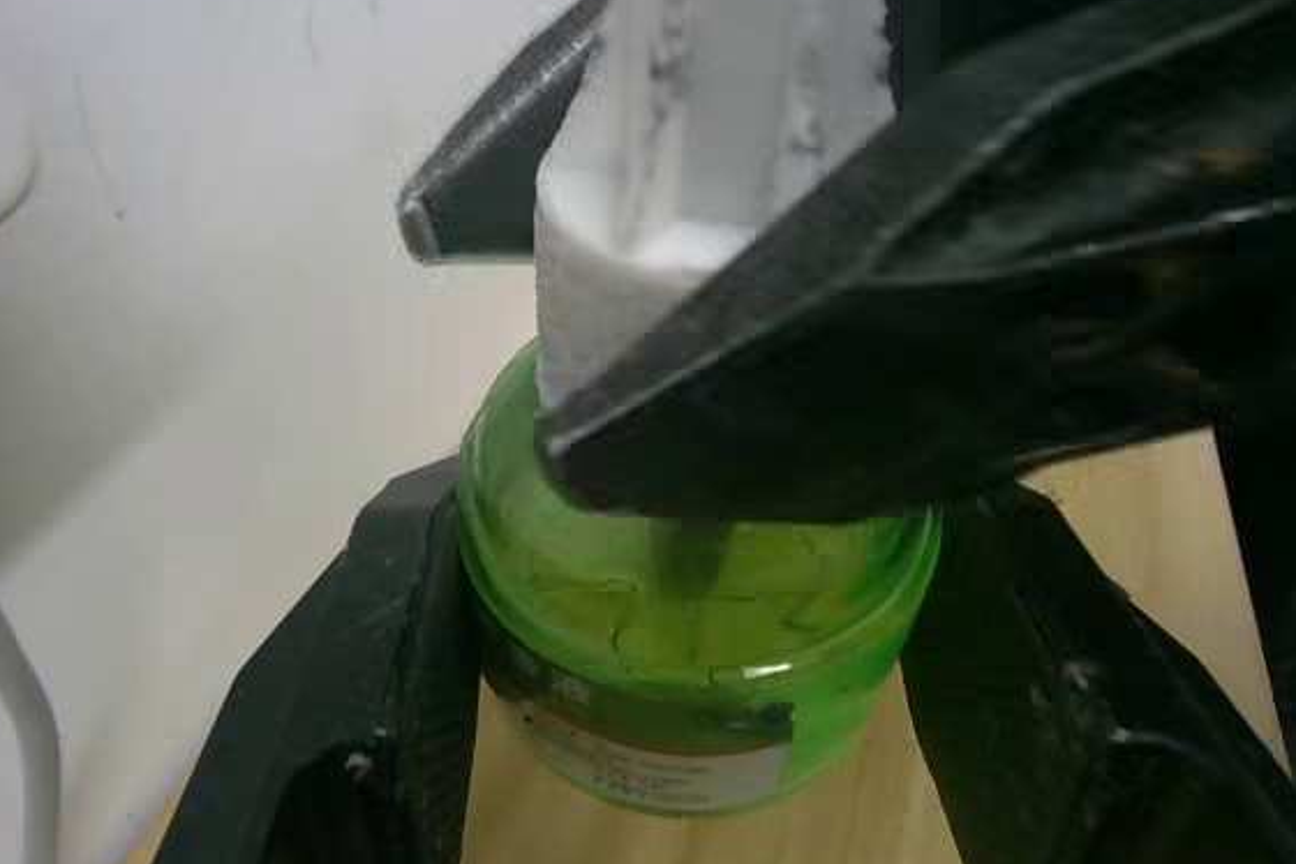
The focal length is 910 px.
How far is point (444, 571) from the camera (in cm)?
7.2
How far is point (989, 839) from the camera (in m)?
0.068
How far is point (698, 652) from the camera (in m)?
0.066
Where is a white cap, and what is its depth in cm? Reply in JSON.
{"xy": [678, 95], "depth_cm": 5.1}
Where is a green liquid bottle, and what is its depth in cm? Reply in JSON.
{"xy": [687, 666], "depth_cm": 6.6}
